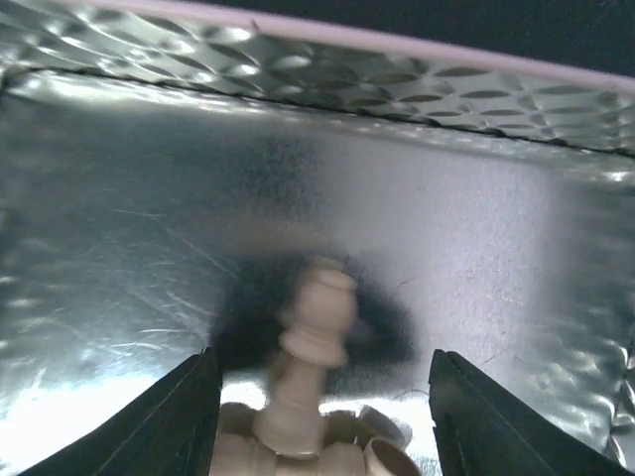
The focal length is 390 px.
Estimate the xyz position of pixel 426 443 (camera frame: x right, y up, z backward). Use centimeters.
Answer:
(3.2, -5.8, -10.8)

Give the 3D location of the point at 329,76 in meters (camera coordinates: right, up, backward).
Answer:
(0.003, 0.028, -0.068)

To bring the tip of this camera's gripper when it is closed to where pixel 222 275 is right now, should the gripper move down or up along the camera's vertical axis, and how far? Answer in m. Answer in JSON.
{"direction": "up", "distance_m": 0.024}

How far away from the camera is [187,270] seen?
0.314ft

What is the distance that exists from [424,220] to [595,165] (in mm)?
48

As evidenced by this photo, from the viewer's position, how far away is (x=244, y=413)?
101 mm

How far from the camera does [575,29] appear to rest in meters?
0.099

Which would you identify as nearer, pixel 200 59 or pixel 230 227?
pixel 200 59

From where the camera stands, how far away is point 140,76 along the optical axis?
8.4 centimetres

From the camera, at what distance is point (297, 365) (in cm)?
9.7

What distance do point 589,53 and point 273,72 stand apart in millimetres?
87

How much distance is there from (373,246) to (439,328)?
0.096 ft

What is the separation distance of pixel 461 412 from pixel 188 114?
0.286 ft

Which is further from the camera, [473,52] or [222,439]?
[222,439]

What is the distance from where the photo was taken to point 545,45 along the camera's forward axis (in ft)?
0.325

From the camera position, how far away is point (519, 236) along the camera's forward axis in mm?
103

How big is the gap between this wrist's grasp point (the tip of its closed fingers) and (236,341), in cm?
2.4

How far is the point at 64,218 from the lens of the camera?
9.1 cm

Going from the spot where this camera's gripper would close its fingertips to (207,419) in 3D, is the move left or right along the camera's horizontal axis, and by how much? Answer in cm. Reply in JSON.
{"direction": "left", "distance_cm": 2.6}

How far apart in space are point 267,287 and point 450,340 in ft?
0.170

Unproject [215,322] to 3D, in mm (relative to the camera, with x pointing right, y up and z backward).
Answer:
(-25, -21, -98)

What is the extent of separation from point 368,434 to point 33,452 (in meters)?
0.087

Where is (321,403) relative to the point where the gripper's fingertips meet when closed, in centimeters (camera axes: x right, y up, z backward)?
(-0.1, -1.1, -0.8)

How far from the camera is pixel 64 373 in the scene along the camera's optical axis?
0.096m
